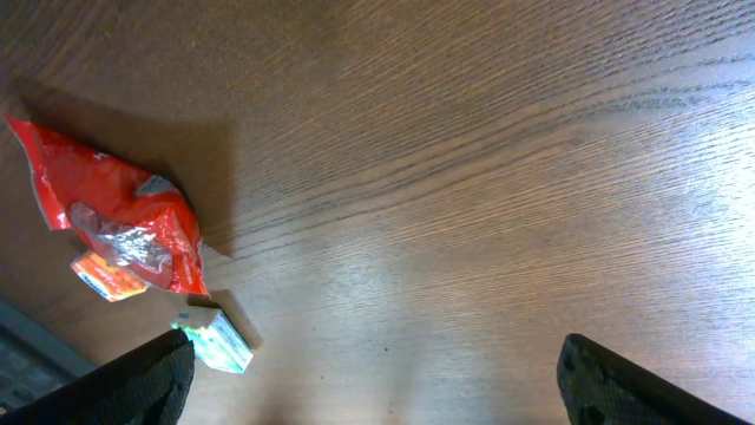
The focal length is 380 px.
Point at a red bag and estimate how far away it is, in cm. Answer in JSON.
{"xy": [103, 198], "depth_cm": 25.9}
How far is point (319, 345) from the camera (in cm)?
36.2
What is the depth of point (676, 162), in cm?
17.4
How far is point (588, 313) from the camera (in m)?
0.243
